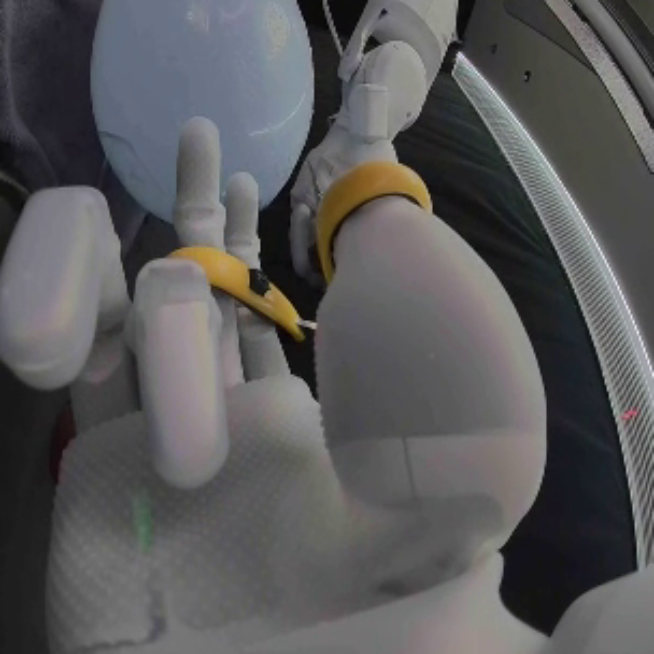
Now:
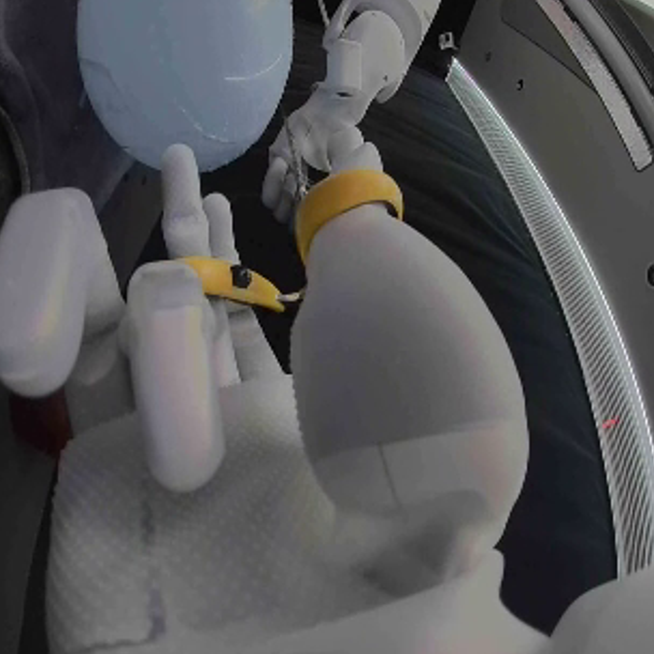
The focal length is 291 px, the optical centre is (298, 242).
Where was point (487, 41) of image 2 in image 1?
[492, 34]
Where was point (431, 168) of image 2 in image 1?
[443, 169]
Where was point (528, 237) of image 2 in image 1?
[542, 232]
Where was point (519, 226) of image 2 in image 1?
[533, 221]
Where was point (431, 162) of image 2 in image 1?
[442, 162]
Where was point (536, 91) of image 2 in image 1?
[544, 82]
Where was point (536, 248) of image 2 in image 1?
[551, 242]
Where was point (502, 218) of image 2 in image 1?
[515, 214]
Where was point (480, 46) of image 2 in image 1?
[486, 39]
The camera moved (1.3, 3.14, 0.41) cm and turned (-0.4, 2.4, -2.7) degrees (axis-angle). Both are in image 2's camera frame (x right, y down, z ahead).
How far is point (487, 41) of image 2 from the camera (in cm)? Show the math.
Same point in image 1: (492, 34)
Lens distortion: too large to triangulate
Estimated depth ≈ 203.6 cm
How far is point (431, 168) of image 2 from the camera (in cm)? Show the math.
Same point in image 1: (443, 169)
Lens distortion: too large to triangulate
Estimated depth ≈ 146.9 cm
